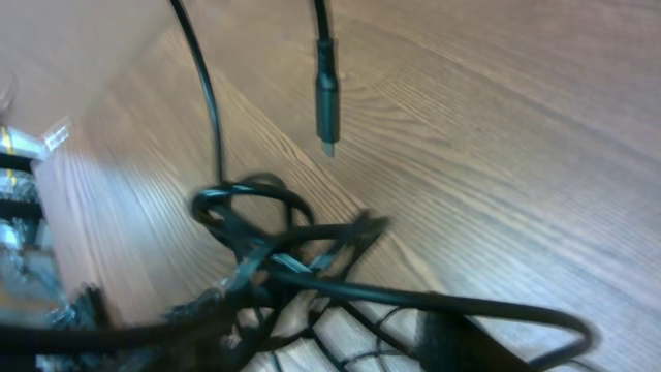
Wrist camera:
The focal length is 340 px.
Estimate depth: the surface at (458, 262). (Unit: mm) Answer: 329 mm
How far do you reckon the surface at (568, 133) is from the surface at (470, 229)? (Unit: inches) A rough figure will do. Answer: 5 in
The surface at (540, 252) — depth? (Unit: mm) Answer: 305 mm
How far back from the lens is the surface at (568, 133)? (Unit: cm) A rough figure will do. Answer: 33 cm
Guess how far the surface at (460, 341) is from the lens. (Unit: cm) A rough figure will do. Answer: 7 cm
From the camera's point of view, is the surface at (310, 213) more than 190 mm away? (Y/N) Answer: Y
